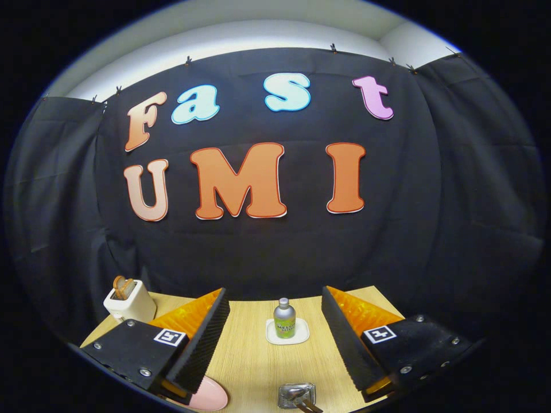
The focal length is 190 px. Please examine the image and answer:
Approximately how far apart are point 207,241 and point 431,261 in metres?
1.09

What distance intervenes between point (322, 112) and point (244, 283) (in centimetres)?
87.3

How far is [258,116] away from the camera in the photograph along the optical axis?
0.63 m

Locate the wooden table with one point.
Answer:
(253,361)

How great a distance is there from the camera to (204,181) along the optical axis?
26.82 inches

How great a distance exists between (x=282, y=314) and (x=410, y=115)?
39.97 inches

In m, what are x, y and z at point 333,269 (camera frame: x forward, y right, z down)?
(0.734, 0.247, 0.305)

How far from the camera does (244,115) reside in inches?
24.93

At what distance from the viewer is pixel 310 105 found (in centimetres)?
62.0

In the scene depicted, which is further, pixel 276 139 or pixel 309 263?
pixel 309 263

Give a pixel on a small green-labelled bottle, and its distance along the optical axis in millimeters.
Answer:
[284,318], 402 millimeters

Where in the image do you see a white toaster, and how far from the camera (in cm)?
(130,303), 37.4 cm

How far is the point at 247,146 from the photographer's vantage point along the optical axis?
65.5 centimetres

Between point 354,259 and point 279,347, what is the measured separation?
0.51 meters

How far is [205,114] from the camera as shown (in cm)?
63.4

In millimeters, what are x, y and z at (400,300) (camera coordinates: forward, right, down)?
(748, 706, 596)

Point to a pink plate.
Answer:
(208, 397)

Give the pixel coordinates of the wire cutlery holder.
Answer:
[297,394]

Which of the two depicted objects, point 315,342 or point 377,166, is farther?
point 377,166

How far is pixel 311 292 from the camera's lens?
2.483ft

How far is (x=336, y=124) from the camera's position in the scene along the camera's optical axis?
630 millimetres
